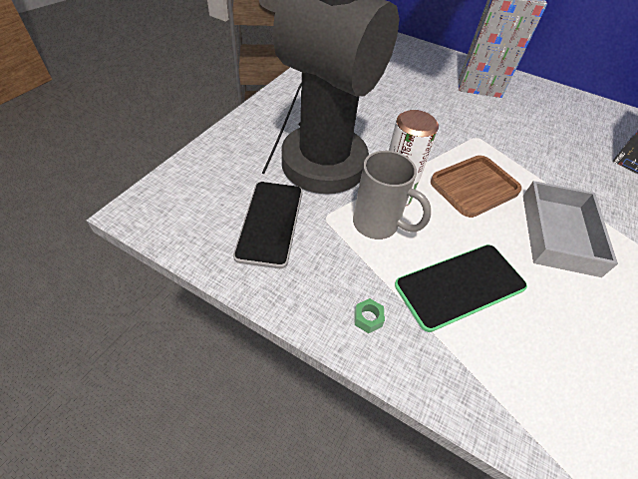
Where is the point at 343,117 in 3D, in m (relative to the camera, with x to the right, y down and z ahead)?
(0.032, -0.160, 0.506)

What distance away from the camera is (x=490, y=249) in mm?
520

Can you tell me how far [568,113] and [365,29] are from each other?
0.572 m

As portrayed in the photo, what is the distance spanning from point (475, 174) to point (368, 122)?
0.682 ft

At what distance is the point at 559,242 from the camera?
0.542 metres

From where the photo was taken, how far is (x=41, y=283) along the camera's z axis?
1.421 m

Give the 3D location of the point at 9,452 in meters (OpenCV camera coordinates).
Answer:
(-0.874, 0.601, 1.090)

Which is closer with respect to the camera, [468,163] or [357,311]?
[357,311]

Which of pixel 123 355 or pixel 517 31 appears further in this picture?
pixel 123 355

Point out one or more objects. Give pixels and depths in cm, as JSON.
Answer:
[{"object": "phone", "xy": [459, 286], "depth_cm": 48.0}, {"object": "nut", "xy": [372, 308], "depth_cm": 45.4}, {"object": "mug", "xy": [386, 199], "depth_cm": 46.7}, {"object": "tray", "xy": [476, 186], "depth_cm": 60.4}]

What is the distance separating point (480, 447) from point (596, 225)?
0.360 m

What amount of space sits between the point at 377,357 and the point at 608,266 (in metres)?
0.329

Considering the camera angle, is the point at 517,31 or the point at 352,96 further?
the point at 517,31

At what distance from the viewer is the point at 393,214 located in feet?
1.610

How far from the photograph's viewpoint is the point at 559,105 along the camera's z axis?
77.2 cm

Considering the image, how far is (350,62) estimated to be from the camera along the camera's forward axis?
41.2 centimetres

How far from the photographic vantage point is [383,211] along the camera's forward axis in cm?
48.4

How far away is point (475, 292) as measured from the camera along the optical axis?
47.6cm
